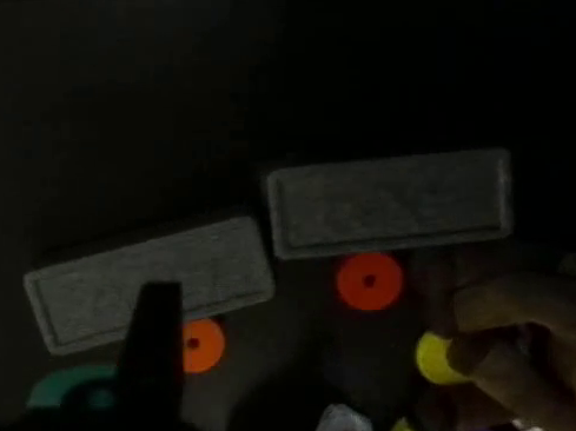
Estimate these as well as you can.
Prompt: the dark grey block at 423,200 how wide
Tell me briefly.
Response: 1.9 in

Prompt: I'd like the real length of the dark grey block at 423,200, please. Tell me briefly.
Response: That's around 4.8 in.

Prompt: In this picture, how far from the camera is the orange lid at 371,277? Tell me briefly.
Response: That's 18.7 in.

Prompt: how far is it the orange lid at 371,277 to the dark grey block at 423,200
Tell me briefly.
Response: approx 2.3 in

